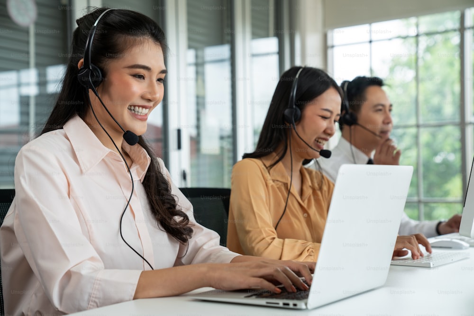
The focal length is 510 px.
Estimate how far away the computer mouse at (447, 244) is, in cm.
183.1
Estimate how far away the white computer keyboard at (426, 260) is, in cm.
150.8
